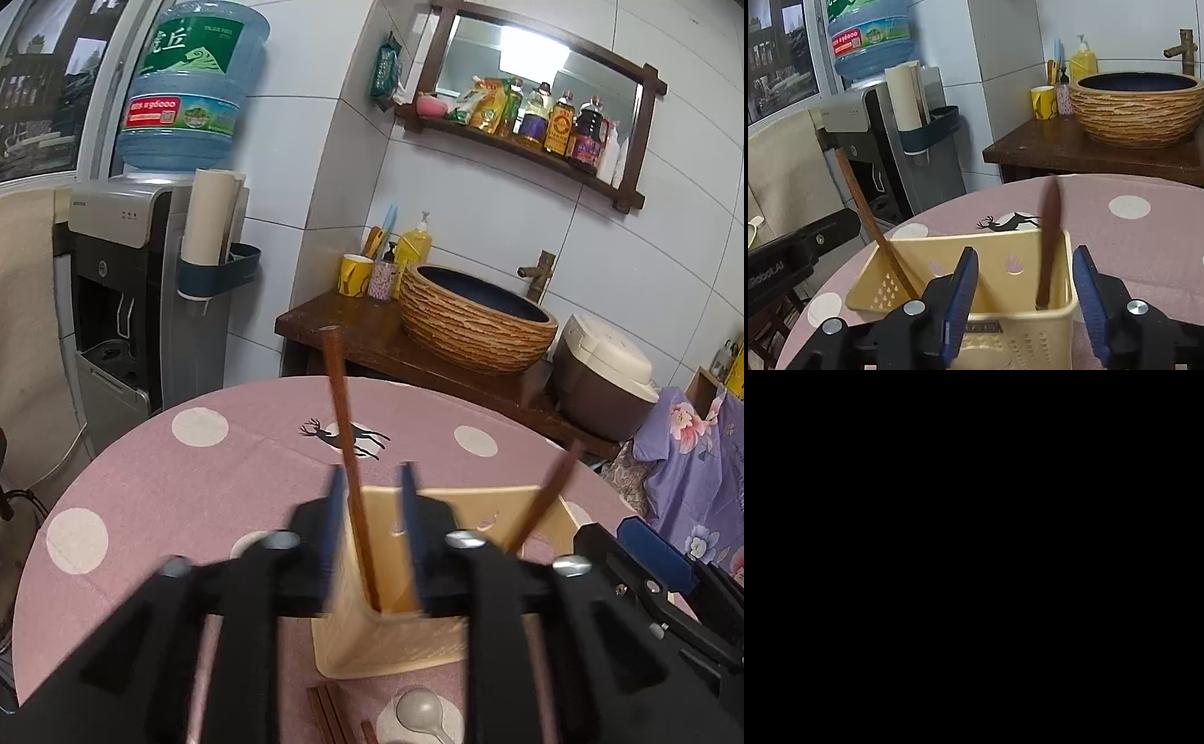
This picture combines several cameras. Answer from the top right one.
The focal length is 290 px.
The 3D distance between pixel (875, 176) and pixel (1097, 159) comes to 63.7 centimetres.
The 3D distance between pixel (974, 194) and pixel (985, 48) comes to 44.8 centimetres.
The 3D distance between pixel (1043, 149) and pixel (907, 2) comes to 65.4 centimetres.
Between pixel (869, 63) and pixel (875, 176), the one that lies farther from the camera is pixel (875, 176).
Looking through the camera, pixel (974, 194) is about 57.9 centimetres away.
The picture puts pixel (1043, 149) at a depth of 70.5 centimetres.
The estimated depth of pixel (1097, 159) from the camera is 59.0 centimetres.
